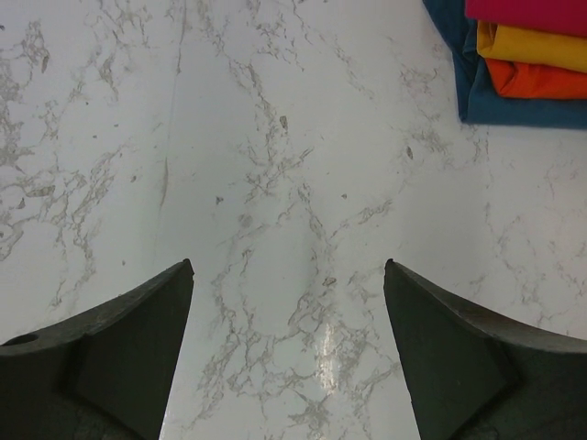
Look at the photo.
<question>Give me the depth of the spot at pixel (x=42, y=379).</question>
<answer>About 6.0 cm</answer>
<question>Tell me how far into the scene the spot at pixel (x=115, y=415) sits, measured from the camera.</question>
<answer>About 8.4 cm</answer>
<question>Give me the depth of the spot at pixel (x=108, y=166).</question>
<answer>About 34.1 cm</answer>
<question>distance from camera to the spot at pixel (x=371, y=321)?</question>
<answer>About 32.1 cm</answer>
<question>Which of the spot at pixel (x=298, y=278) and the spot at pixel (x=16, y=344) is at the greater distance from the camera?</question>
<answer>The spot at pixel (x=298, y=278)</answer>
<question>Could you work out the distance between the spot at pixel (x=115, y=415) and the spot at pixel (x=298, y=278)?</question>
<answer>About 24.7 cm</answer>
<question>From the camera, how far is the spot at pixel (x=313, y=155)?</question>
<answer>About 35.1 cm</answer>
